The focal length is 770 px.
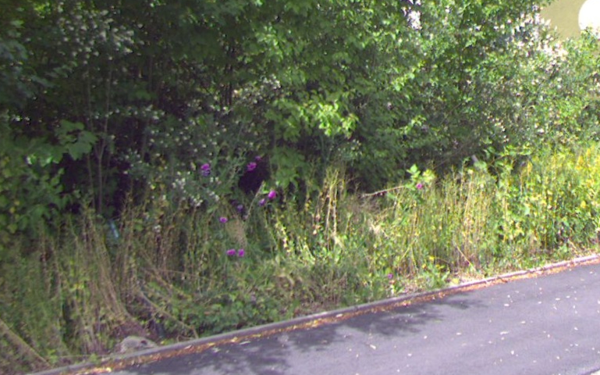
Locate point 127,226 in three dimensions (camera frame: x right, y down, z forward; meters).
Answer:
(-1.52, 0.32, 7.14)

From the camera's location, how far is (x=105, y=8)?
214 inches

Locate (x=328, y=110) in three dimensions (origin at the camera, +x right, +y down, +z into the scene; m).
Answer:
(0.26, -0.66, 6.92)

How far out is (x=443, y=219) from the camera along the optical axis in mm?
6784

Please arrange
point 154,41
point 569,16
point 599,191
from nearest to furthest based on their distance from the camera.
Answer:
1. point 154,41
2. point 599,191
3. point 569,16

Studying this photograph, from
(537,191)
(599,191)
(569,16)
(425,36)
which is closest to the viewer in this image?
(537,191)

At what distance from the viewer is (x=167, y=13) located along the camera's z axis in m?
6.22

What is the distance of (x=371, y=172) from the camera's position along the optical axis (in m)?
7.53

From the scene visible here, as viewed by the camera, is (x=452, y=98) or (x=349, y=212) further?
(x=452, y=98)

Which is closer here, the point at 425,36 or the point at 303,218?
the point at 303,218

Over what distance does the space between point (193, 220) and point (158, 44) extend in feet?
4.69

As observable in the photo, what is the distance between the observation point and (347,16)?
6.94 meters

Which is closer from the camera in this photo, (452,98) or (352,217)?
(352,217)

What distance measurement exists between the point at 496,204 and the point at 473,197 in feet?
1.57

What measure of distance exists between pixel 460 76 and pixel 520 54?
125 centimetres

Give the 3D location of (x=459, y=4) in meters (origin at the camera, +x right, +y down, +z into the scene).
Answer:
(1.75, -1.94, 8.28)

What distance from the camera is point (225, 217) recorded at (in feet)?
20.9

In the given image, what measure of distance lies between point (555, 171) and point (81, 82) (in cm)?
449

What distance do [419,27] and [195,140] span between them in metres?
3.69

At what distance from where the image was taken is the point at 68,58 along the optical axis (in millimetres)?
5824

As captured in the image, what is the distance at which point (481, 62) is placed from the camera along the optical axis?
8188mm

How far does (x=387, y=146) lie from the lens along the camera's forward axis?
697cm

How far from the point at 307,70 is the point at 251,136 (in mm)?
745
